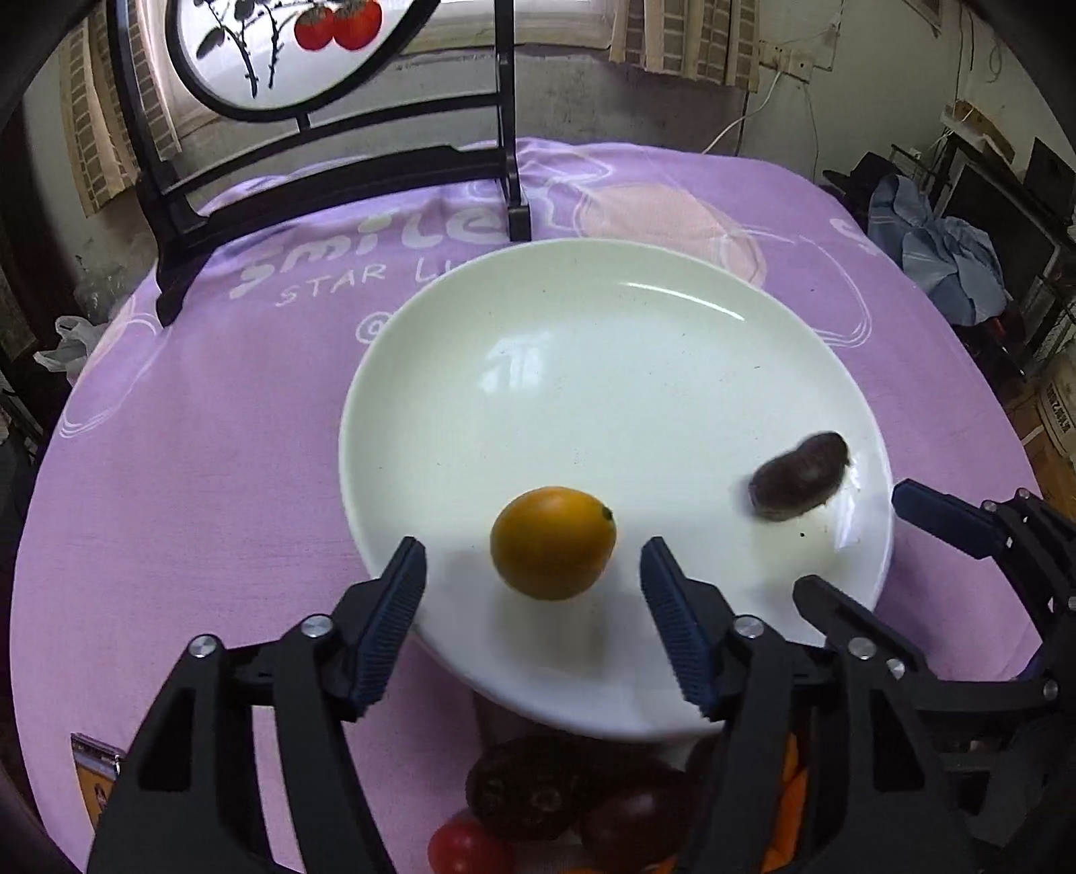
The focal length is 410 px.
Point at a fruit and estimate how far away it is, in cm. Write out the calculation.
Pixel: (551, 541)
Edges: (494, 523), (607, 561)
Span in pixels = √((607 - 494)² + (561 - 523)²) = 119 px
Real span ≈ 3.7 cm
Distance from the camera = focal length · real span / span in pixels = 410 · 3.7 / 119 = 12.7 cm
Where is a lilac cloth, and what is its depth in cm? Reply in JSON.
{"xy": [185, 511], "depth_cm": 16.2}
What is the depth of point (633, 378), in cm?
20.5
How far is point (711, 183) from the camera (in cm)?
34.1
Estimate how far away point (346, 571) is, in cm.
15.4
